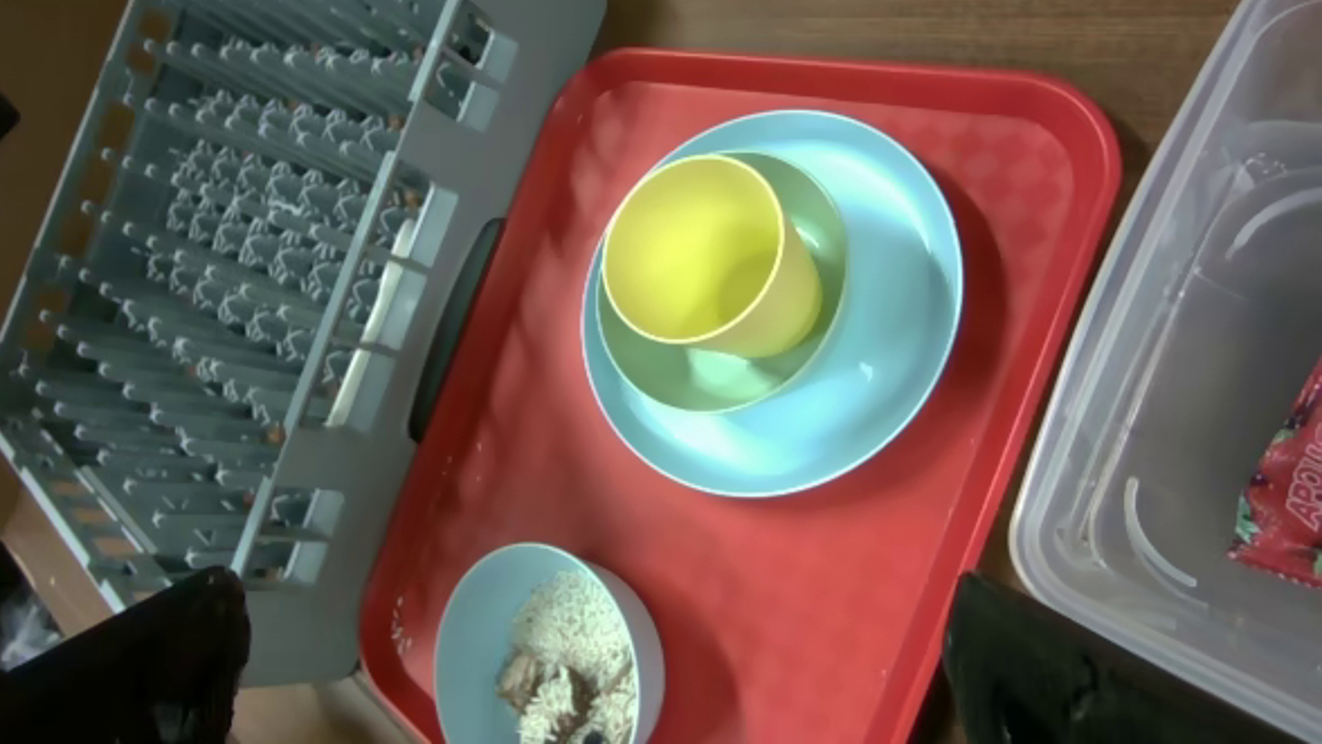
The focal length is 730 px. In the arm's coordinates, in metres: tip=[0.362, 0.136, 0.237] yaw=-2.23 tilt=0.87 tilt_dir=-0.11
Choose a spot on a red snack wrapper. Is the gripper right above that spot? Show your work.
Red snack wrapper: at (1280, 506)
Going straight down, the gripper lands at: (916, 564)
Error right in the image ≈ 0.112 m
Error up in the image ≈ 0.019 m
Image right, in the arm's axes = (cos(yaw), sin(yaw)) = (cos(-2.23), sin(-2.23)) = (-0.612, -0.790)
Image up, in the arm's axes = (-sin(yaw), cos(yaw)) = (0.790, -0.612)
Move = error right * image right + error up * image up = 0.112 * (-0.612, -0.790) + 0.019 * (0.790, -0.612) = (-0.054, -0.100) m
New position = tip + move = (0.362, 0.136) + (-0.054, -0.100) = (0.308, 0.036) m
Distance to move = sqrt((-0.054)^2 + (-0.100)^2) = 0.114 m
Lined up (within 0.02 m)? 0.114 >= 0.02, so no
